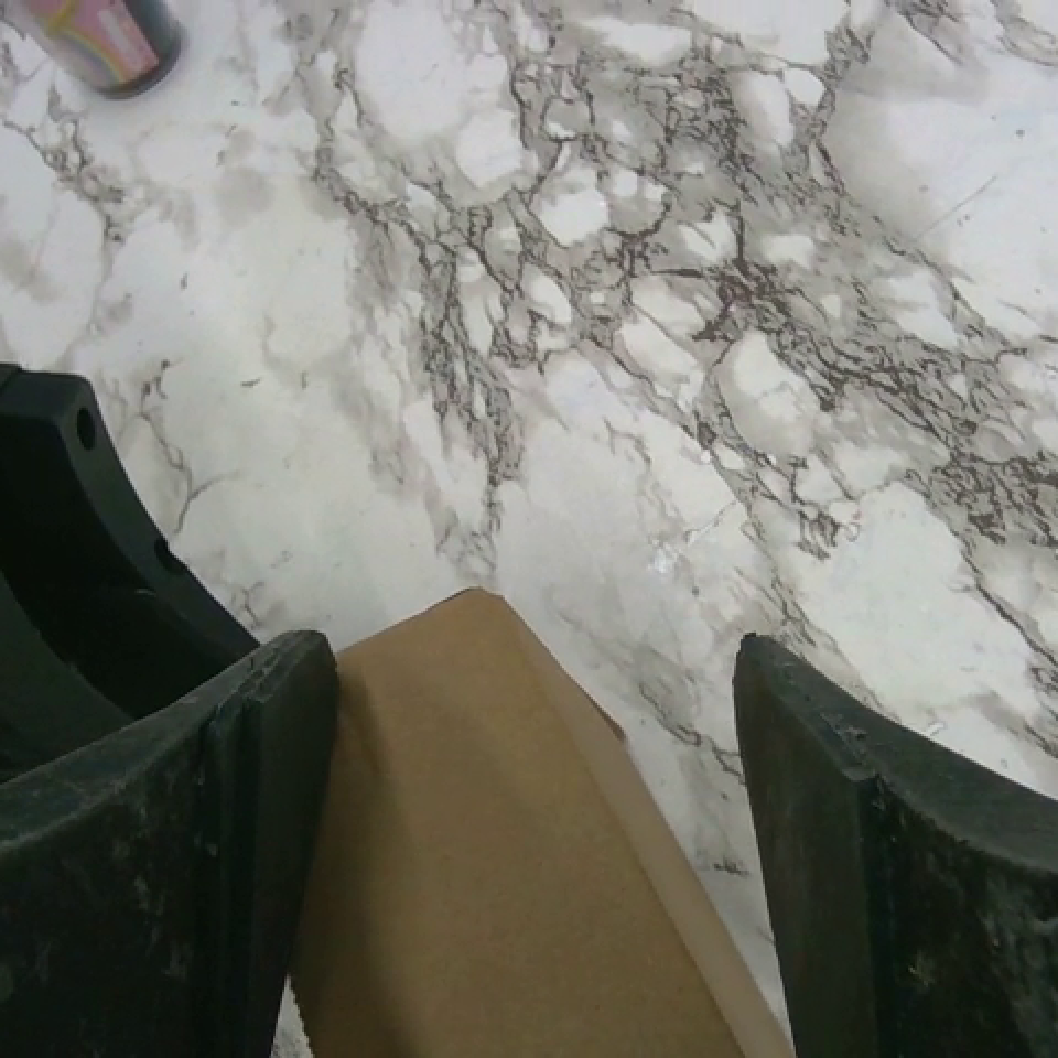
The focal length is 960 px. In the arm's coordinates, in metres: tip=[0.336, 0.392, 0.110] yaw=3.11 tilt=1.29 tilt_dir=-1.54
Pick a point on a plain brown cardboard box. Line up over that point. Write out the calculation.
Plain brown cardboard box: pixel (510, 926)
Where the gripper would land: (532, 656)
Offset right in the image ≈ -0.001 m
Offset up in the image ≈ -0.039 m
Image right, in the arm's axes = (cos(yaw), sin(yaw)) = (cos(3.11), sin(3.11)) = (-1.000, 0.032)
Image up, in the arm's axes = (-sin(yaw), cos(yaw)) = (-0.032, -1.000)
Move = offset right * image right + offset up * image up = -0.001 * (-1.000, 0.032) + (-0.039) * (-0.032, -1.000) = (0.002, 0.039) m
New position = tip + move = (0.336, 0.392) + (0.002, 0.039) = (0.338, 0.431) m
Distance to move = sqrt(0.002^2 + 0.039^2) = 0.039 m
Already lined up (within 0.02 m)? 0.039 >= 0.02, so no
